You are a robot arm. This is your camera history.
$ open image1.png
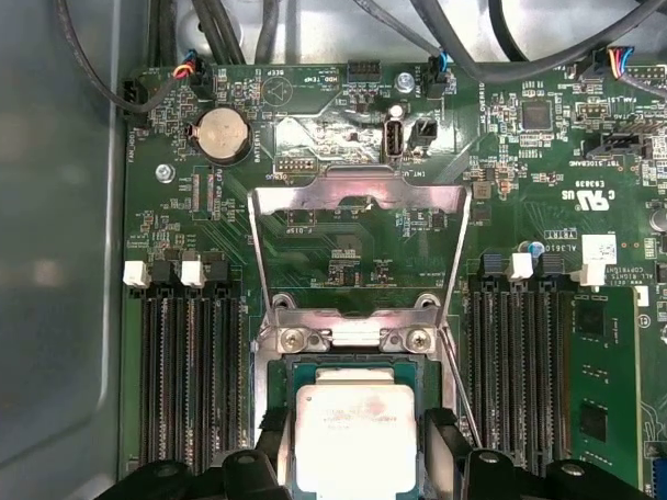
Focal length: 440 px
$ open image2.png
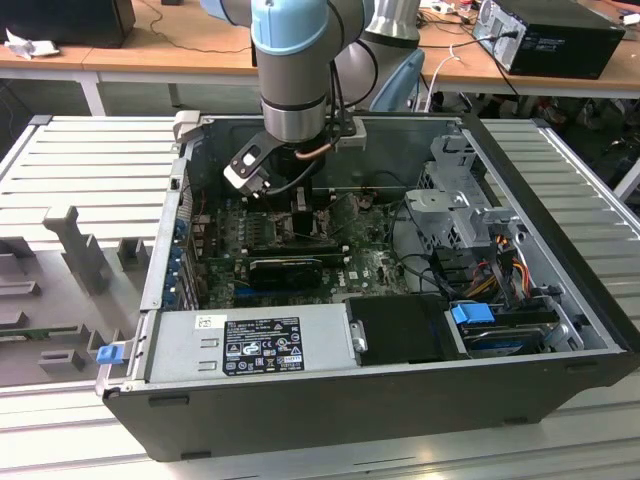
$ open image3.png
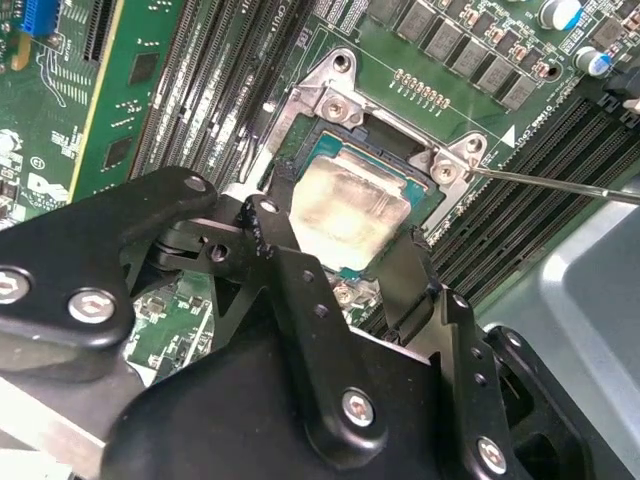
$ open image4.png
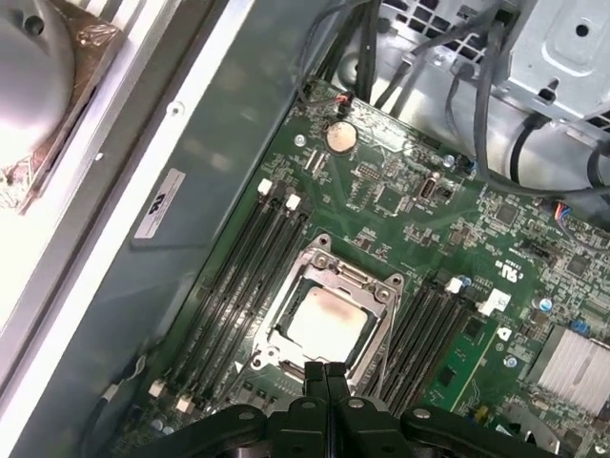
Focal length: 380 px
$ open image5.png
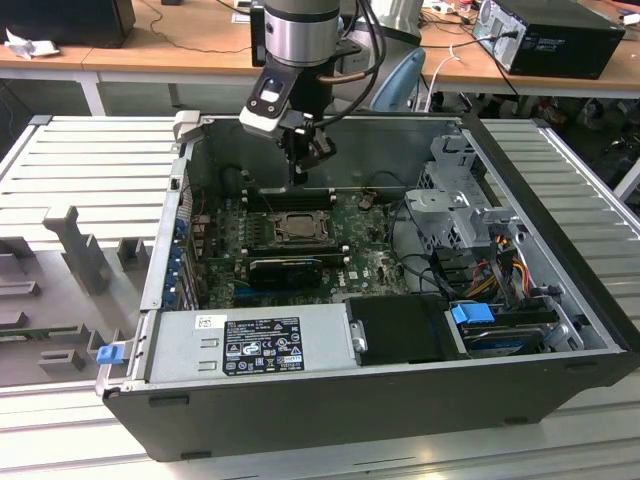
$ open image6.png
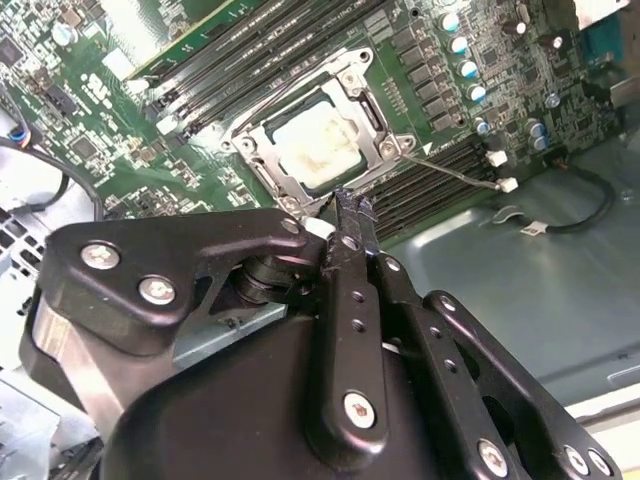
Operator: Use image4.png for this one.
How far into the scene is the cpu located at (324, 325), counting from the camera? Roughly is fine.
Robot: About 0.25 m.
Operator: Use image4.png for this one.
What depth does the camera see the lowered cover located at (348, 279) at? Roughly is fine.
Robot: About 0.25 m.
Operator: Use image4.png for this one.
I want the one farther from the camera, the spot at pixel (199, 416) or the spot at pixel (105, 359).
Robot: The spot at pixel (199, 416).
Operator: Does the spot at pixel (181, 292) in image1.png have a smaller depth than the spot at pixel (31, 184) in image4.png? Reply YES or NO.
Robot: YES.
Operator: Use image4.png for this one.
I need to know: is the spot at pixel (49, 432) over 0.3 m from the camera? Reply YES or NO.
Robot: NO.
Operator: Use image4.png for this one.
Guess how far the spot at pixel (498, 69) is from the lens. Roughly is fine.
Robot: About 0.18 m.
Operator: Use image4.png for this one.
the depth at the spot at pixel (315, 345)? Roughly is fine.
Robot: About 0.25 m.
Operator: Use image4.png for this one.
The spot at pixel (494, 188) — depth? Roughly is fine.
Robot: About 0.25 m.
